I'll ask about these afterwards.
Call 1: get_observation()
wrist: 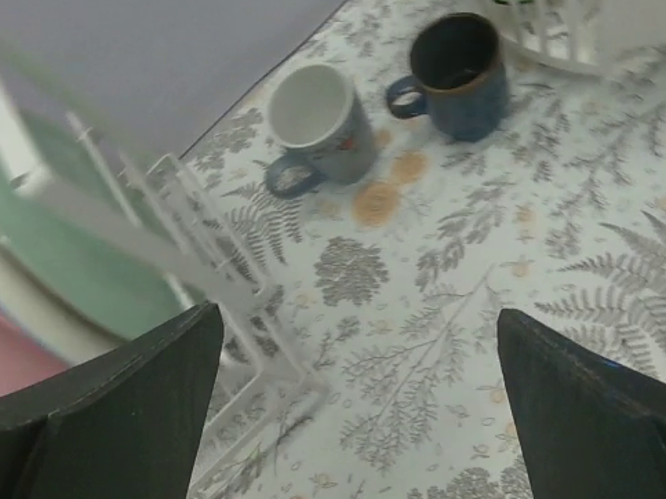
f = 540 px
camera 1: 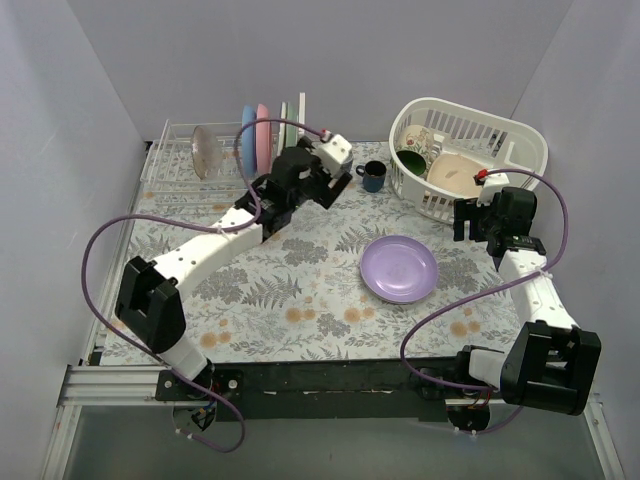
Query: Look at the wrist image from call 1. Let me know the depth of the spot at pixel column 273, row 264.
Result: 458 mm
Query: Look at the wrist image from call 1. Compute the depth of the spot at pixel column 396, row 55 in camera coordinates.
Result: 475 mm
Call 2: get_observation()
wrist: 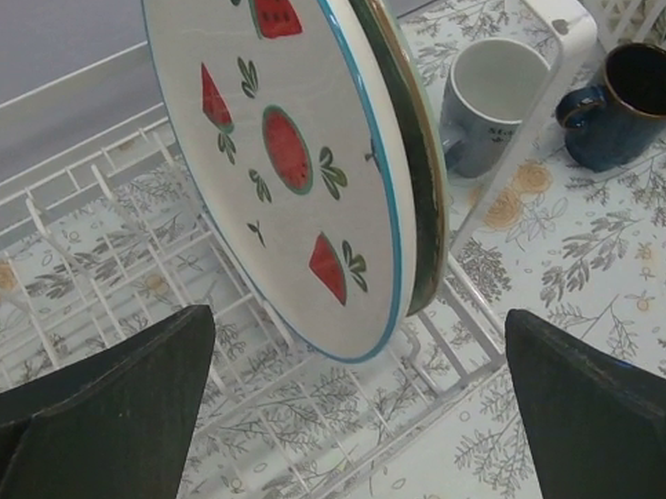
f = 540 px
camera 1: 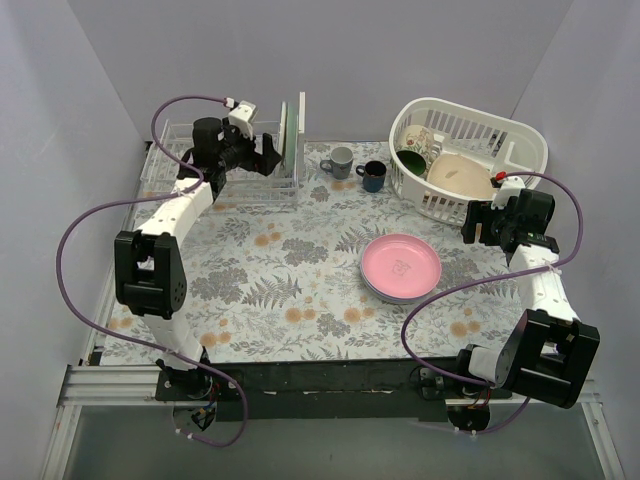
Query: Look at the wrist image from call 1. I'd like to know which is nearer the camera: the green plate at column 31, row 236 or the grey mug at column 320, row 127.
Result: the green plate
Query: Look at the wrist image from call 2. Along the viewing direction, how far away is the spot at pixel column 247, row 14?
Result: 206 mm
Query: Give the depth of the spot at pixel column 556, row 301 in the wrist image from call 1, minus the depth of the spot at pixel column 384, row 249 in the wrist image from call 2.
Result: 168 mm
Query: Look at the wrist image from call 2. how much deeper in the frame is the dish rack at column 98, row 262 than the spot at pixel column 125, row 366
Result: 277 mm
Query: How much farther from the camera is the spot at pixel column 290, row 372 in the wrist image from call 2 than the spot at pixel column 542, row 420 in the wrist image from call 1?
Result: 235 mm
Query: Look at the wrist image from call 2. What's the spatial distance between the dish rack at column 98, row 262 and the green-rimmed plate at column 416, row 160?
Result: 291 mm
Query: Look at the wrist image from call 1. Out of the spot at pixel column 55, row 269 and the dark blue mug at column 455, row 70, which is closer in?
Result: the spot at pixel column 55, row 269
